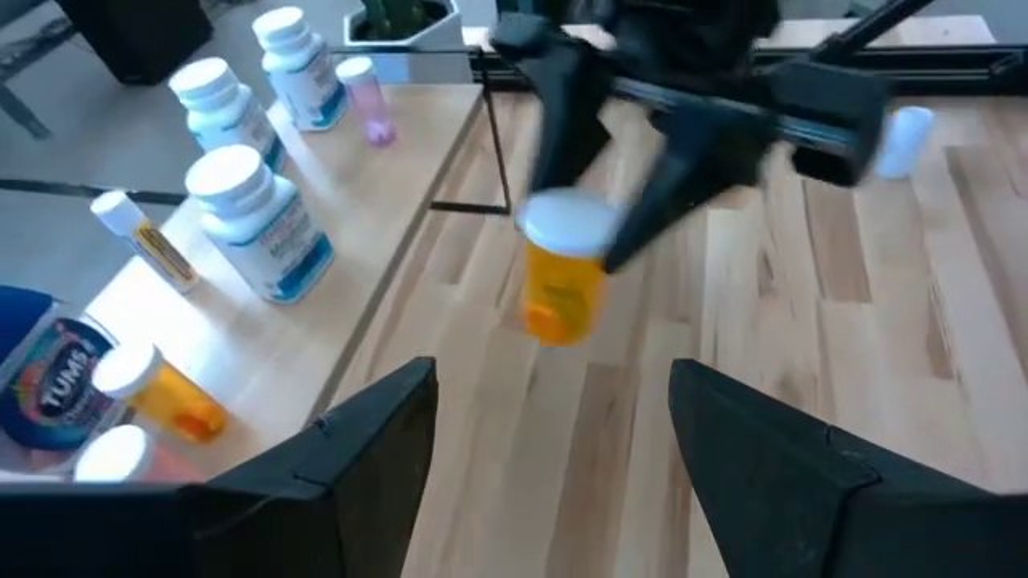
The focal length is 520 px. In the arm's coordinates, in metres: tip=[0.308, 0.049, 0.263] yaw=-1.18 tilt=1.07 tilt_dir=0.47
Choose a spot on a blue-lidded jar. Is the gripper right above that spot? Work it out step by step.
Blue-lidded jar: pixel (55, 411)
Where the gripper would land: below the image
Error right in the image ~ -0.246 m
Error up in the image ~ 0.060 m
Image right, in the arm's axes = (cos(yaw), sin(yaw)) = (cos(-1.18), sin(-1.18)) = (0.381, -0.925)
Image up, in the arm's axes = (-sin(yaw), cos(yaw)) = (0.925, 0.381)
Move = error right * image right + error up * image up = -0.246 * (0.381, -0.925) + 0.060 * (0.925, 0.381) = (-0.038, 0.250) m
Goal = tip + move = (0.308, 0.049) + (-0.038, 0.250) = (0.270, 0.299) m
Length of the move = sqrt((-0.038)**2 + 0.250**2) = 0.253 m
Lined up (within 0.02 m)? 0.253 >= 0.02, so no
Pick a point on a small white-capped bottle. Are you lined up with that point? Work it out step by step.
Small white-capped bottle: pixel (227, 119)
Where the gripper would land: below the image
Error right in the image ~ -0.227 m
Error up in the image ~ 0.272 m
Image right, in the arm's axes = (cos(yaw), sin(yaw)) = (cos(-1.18), sin(-1.18)) = (0.381, -0.925)
Image up, in the arm's axes = (-sin(yaw), cos(yaw)) = (0.925, 0.381)
Move = error right * image right + error up * image up = -0.227 * (0.381, -0.925) + 0.272 * (0.925, 0.381) = (0.165, 0.314) m
Goal = tip + move = (0.308, 0.049) + (0.165, 0.314) = (0.473, 0.363) m
Length of the move = sqrt(0.165**2 + 0.314**2) = 0.355 m
Lined up (within 0.02 m)? 0.355 >= 0.02, so no
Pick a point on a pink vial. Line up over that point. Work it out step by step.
Pink vial: pixel (355, 73)
Where the gripper would land: below the image
Error right in the image ~ -0.136 m
Error up in the image ~ 0.303 m
Image right, in the arm's axes = (cos(yaw), sin(yaw)) = (cos(-1.18), sin(-1.18)) = (0.381, -0.925)
Image up, in the arm's axes = (-sin(yaw), cos(yaw)) = (0.925, 0.381)
Move = error right * image right + error up * image up = -0.136 * (0.381, -0.925) + 0.303 * (0.925, 0.381) = (0.228, 0.241) m
Goal = tip + move = (0.308, 0.049) + (0.228, 0.241) = (0.536, 0.290) m
Length of the move = sqrt(0.228**2 + 0.241**2) = 0.332 m
Lined up already (within 0.02 m)? 0.332 >= 0.02, so no
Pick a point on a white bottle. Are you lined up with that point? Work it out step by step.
White bottle: pixel (262, 230)
Where the gripper would land: below the image
Error right in the image ~ -0.163 m
Error up in the image ~ 0.155 m
Image right, in the arm's axes = (cos(yaw), sin(yaw)) = (cos(-1.18), sin(-1.18)) = (0.381, -0.925)
Image up, in the arm's axes = (-sin(yaw), cos(yaw)) = (0.925, 0.381)
Move = error right * image right + error up * image up = -0.163 * (0.381, -0.925) + 0.155 * (0.925, 0.381) = (0.081, 0.210) m
Goal = tip + move = (0.308, 0.049) + (0.081, 0.210) = (0.389, 0.259) m
Length of the move = sqrt(0.081**2 + 0.210**2) = 0.225 m
Lined up (within 0.02 m)? 0.225 >= 0.02, so no
